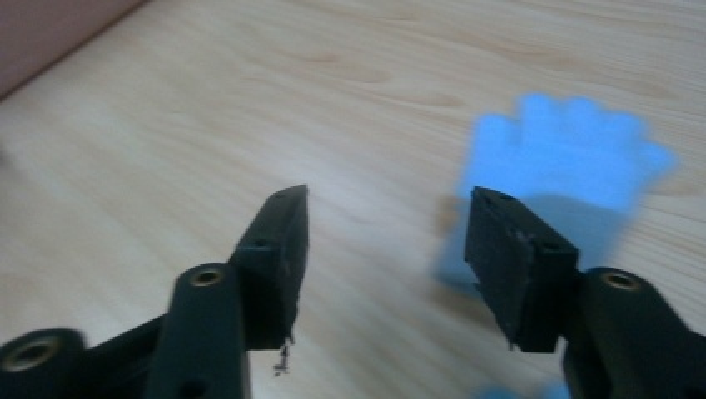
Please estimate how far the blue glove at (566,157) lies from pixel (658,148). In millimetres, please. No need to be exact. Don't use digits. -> forty-five millimetres
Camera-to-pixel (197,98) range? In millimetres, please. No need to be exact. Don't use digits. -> two hundred forty-six millimetres
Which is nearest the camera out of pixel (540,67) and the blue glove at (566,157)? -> the blue glove at (566,157)
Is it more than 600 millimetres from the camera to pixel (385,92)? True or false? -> false
